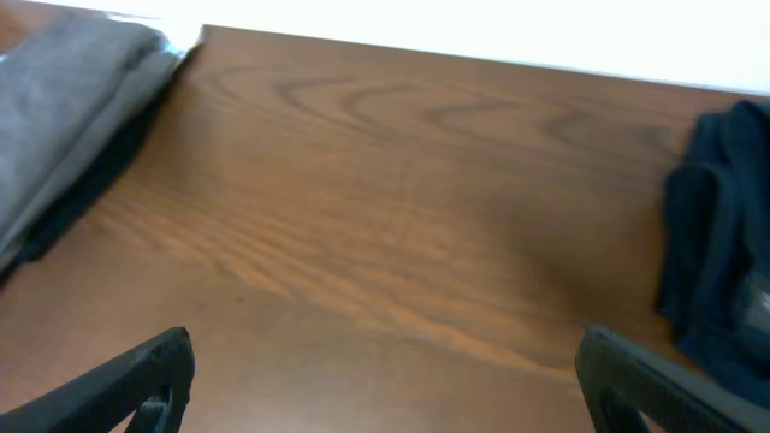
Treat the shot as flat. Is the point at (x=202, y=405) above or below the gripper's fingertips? below
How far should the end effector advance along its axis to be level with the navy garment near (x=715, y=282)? approx. 18.3 centimetres
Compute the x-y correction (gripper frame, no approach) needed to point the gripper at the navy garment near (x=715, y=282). 26.0 centimetres to the right and 10.2 centimetres down
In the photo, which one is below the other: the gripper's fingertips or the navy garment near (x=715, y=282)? the gripper's fingertips
